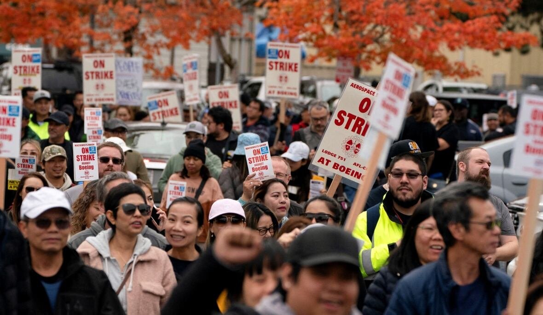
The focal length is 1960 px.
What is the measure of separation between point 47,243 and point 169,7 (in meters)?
44.5

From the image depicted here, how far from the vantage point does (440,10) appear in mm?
41344

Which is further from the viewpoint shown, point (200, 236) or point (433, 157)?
point (433, 157)

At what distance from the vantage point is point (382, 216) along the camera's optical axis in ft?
43.3

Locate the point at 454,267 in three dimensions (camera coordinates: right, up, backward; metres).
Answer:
(0.87, -0.52, -9.29)

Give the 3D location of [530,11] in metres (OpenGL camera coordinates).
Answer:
(9.24, 5.22, -69.81)

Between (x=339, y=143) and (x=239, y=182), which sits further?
(x=239, y=182)

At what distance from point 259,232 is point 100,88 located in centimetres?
1587

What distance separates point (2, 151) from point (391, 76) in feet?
8.98

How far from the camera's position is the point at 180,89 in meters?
50.0

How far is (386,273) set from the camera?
1045 cm

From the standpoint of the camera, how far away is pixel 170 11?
5328cm

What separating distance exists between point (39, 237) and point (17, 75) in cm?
2140

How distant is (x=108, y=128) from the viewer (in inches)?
955

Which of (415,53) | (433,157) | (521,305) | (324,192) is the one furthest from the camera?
(415,53)

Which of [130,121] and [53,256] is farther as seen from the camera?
[130,121]

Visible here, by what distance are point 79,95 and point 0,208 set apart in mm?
24312

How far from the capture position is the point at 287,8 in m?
41.9

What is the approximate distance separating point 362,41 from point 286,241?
1228 inches

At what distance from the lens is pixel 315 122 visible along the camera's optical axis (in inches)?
1014

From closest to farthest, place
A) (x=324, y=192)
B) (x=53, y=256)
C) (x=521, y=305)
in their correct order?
(x=521, y=305) → (x=53, y=256) → (x=324, y=192)

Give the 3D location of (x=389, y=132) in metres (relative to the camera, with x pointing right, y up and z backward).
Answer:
(0.54, 0.11, -8.99)

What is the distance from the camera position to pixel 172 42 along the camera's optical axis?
2048 inches
